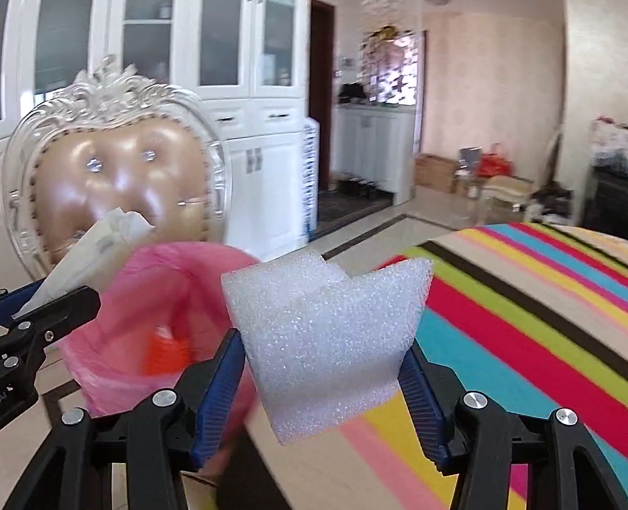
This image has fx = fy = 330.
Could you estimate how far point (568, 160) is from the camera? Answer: 1903 millimeters.
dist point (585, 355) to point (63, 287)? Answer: Just about 470 millimeters.
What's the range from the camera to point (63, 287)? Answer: It's about 131 millimeters away.
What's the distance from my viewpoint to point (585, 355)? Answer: I'd estimate 263 millimeters.
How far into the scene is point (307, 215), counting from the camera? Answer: About 2298 millimeters from the camera.
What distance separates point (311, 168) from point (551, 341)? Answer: Best guess: 2033 millimeters.
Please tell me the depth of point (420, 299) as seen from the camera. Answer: The camera is 96 millimeters from point (420, 299).
